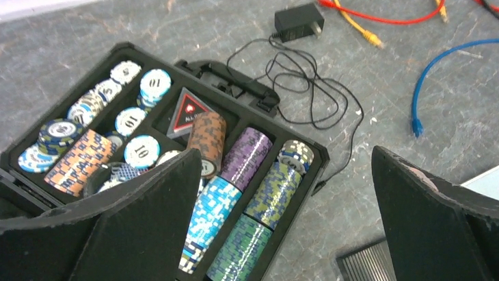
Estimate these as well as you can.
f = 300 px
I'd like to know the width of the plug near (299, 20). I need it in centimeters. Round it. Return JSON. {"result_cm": 5}
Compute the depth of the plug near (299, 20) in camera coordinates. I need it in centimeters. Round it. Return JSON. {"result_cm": 48}
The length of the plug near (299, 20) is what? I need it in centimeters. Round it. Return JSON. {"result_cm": 8}
